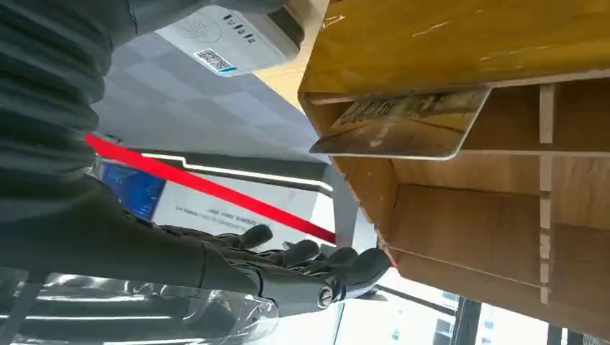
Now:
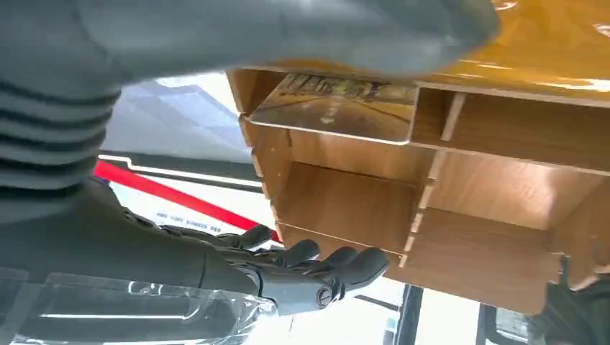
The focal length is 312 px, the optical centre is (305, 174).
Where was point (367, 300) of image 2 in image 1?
[421, 301]
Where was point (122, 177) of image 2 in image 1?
[178, 177]
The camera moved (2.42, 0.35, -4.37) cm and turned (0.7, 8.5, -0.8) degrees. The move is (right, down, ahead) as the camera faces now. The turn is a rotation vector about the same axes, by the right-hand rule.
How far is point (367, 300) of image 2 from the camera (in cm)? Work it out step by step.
Same point in image 1: (421, 301)
Lens distortion: small
With the camera's turn undone = (421, 301) rotated by (-0.7, -8.5, 0.8) degrees = (369, 301)
Disparity in x = 369 - 367 = 2 px, too small to triangulate
Depth by eye ≈ 345.3 cm
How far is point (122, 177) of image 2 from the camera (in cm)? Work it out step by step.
Same point in image 1: (178, 177)
Lens distortion: small
With the camera's turn undone = (178, 177) rotated by (-0.7, -8.5, 0.8) degrees = (120, 179)
Disparity in x = 120 - 122 = -2 px, too small to triangulate
Depth by eye ≈ 80.3 cm
